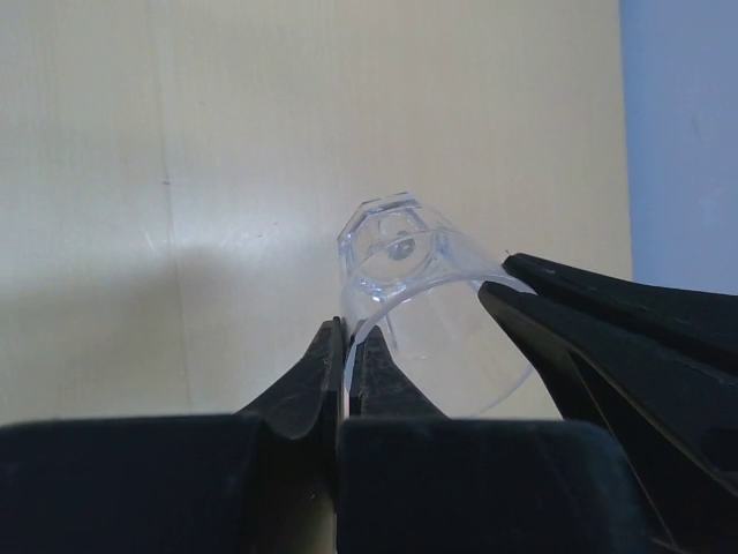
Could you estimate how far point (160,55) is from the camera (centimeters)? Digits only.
24.4
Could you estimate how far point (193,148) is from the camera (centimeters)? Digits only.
25.4
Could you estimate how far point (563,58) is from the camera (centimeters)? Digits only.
50.5
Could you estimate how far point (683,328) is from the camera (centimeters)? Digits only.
9.4
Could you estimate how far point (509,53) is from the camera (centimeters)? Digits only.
44.0
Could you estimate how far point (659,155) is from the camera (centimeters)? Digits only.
60.5
